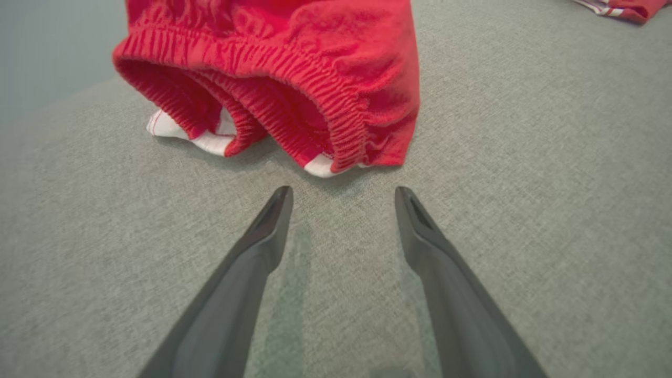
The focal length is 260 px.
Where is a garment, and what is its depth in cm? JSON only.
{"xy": [304, 63], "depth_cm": 9.8}
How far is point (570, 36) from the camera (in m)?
0.21
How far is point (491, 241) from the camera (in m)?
0.11
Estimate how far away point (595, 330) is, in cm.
9.6
